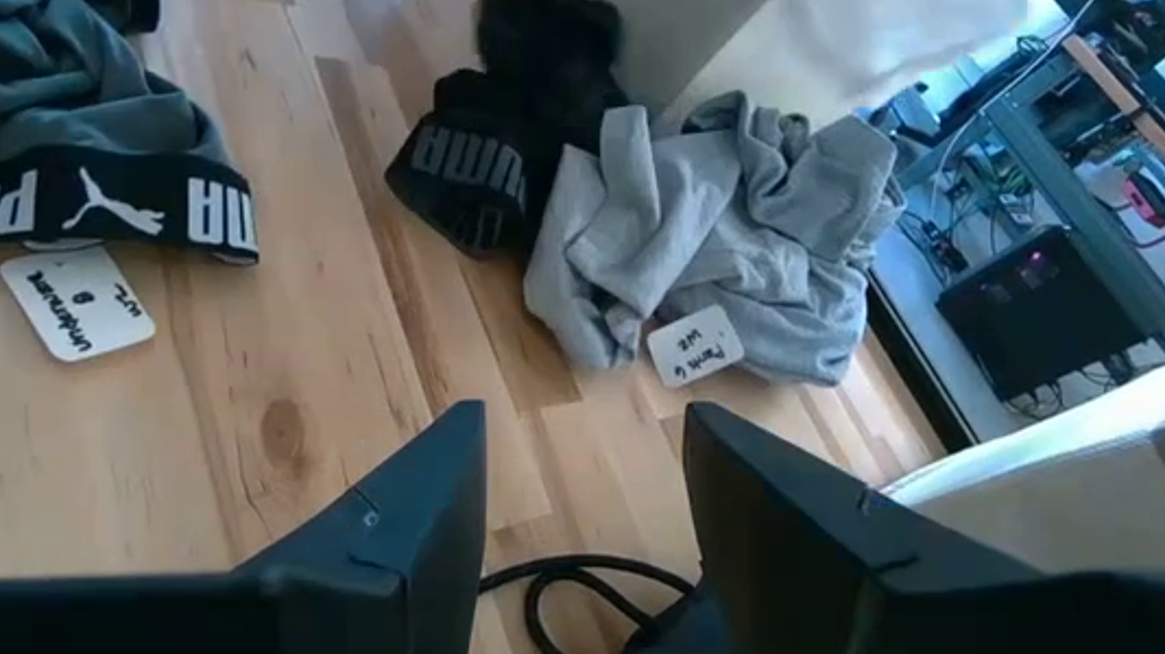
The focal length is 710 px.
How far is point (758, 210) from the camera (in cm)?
43.1
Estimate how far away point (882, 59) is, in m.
0.493
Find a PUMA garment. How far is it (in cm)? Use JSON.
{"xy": [9, 134], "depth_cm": 25.7}
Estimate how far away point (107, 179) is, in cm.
25.9
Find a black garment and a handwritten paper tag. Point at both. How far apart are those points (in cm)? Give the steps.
Black garment: at (470, 175), depth ≈ 36.6 cm
Handwritten paper tag: at (692, 347), depth ≈ 40.8 cm
Offset across the image ≈ 15.5 cm
Depth offset = 40.8 - 36.6 = 4.2 cm
Total distance = √(offset across the image² + depth offset²) = √(15.5² + 4.2²) = 16.1 cm
